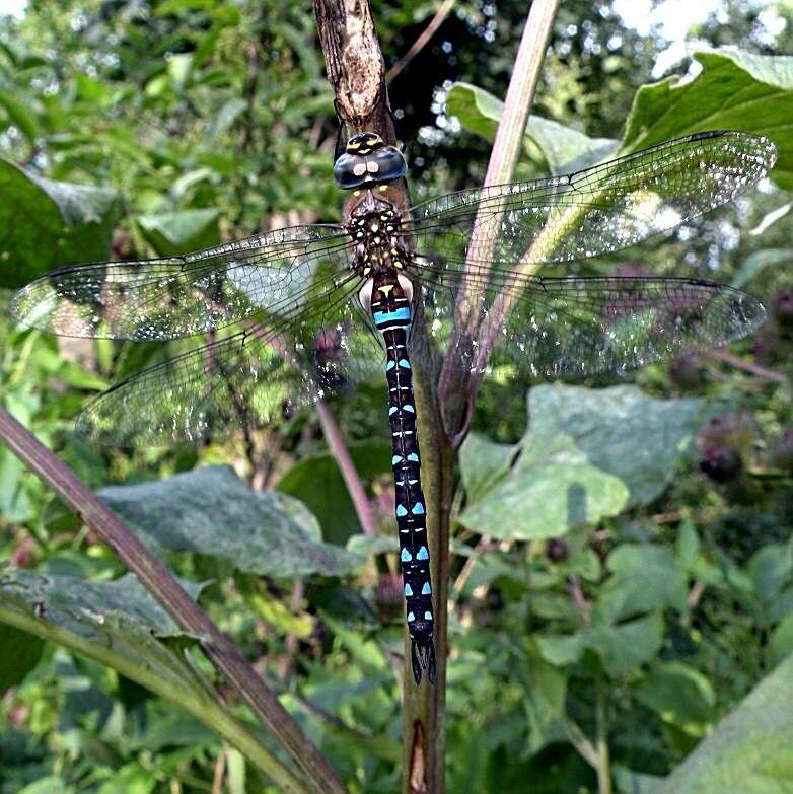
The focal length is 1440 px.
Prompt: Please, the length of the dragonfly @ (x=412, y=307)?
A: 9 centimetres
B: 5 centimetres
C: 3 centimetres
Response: A

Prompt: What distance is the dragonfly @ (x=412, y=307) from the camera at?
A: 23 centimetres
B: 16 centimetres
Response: B

